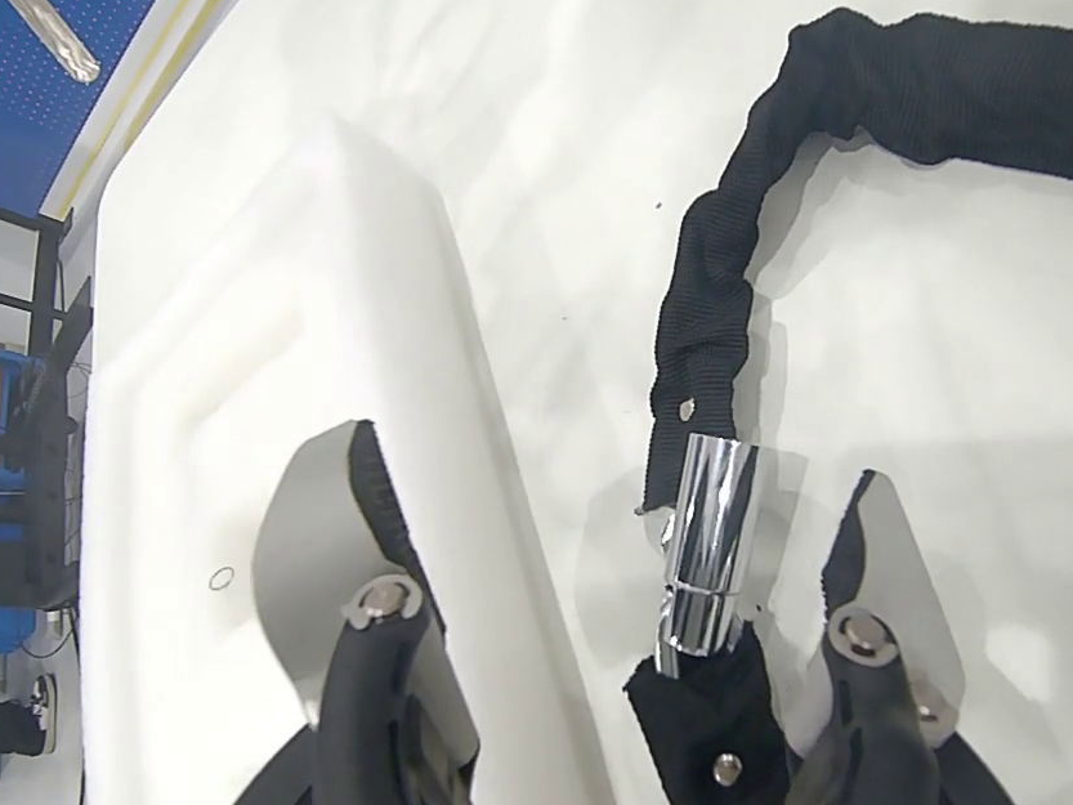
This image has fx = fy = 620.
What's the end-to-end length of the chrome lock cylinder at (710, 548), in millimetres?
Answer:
49
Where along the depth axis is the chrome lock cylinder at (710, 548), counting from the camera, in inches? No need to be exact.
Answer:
5
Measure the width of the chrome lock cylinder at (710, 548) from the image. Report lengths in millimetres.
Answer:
19
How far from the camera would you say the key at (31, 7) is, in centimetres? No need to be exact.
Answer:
13
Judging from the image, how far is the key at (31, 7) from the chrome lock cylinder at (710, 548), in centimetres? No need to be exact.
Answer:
21
